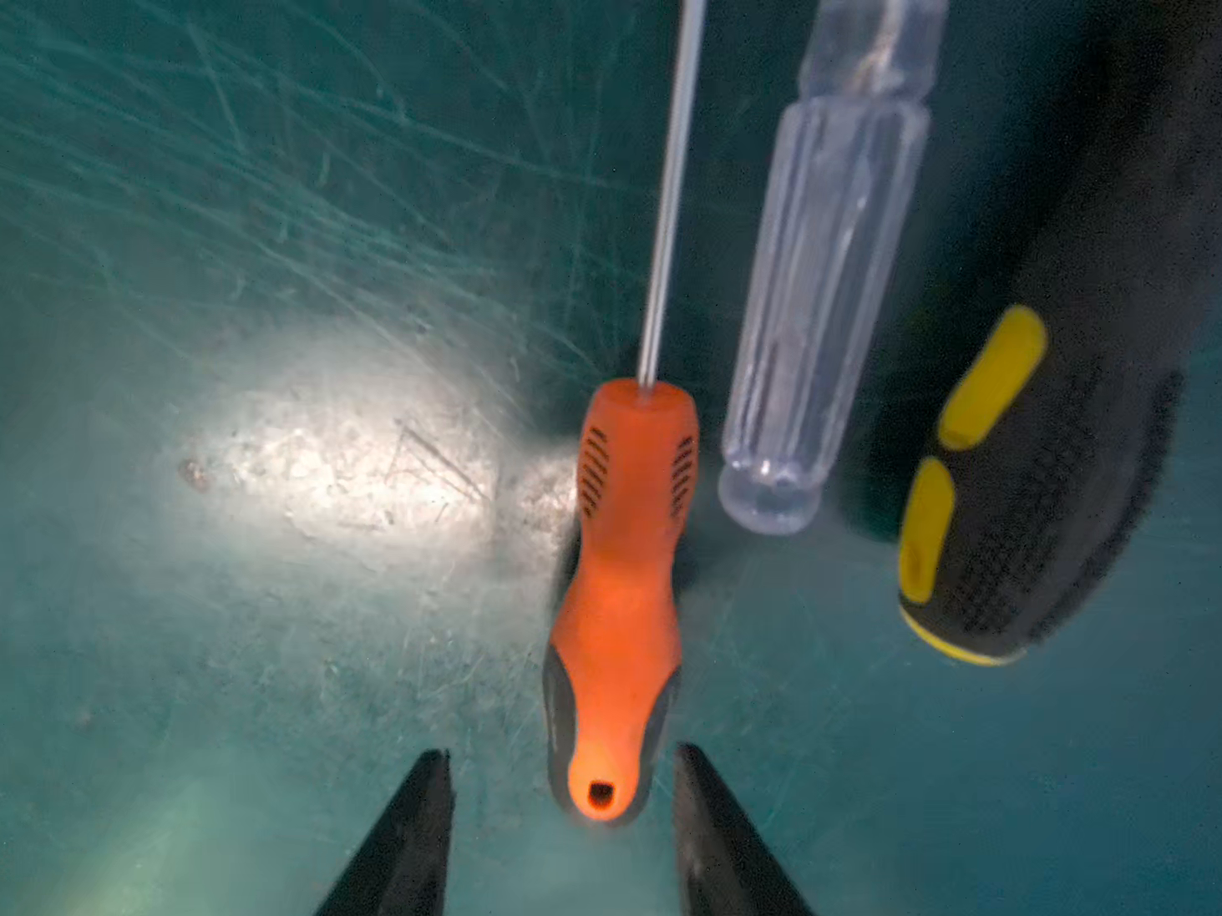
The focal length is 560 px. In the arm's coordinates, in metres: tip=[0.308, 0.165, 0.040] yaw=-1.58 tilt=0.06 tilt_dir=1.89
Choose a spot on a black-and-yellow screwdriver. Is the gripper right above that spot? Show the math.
Black-and-yellow screwdriver: at (1047, 443)
Going straight down, the gripper lands at: (552, 753)
Offset right in the image ~ 0.061 m
Offset up in the image ~ 0.062 m
Image right, in the arm's axes = (cos(yaw), sin(yaw)) = (cos(-1.58), sin(-1.58)) = (-0.009, -1.000)
Image up, in the arm's axes = (-sin(yaw), cos(yaw)) = (1.000, -0.009)
Move = offset right * image right + offset up * image up = 0.061 * (-0.009, -1.000) + 0.062 * (1.000, -0.009) = (0.061, -0.062) m
Goal = tip + move = (0.308, 0.165) + (0.061, -0.062) = (0.369, 0.103) m
Distance to move = sqrt(0.061**2 + (-0.062)**2) = 0.087 m
Lined up (within 0.02 m)? 0.087 >= 0.02, so no
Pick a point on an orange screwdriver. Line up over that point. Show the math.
Orange screwdriver: at (613, 659)
Going straight down, the gripper lands at: (552, 753)
Offset right in the image ~ 0.011 m
Offset up in the image ~ 0.021 m
Image right, in the arm's axes = (cos(yaw), sin(yaw)) = (cos(-1.58), sin(-1.58)) = (-0.009, -1.000)
Image up, in the arm's axes = (-sin(yaw), cos(yaw)) = (1.000, -0.009)
Move = offset right * image right + offset up * image up = 0.011 * (-0.009, -1.000) + 0.021 * (1.000, -0.009) = (0.021, -0.011) m
Goal = tip + move = (0.308, 0.165) + (0.021, -0.011) = (0.329, 0.154) m
Distance to move = sqrt(0.021**2 + (-0.011)**2) = 0.024 m
Lined up before moving (within 0.02 m)? 0.024 >= 0.02, so no
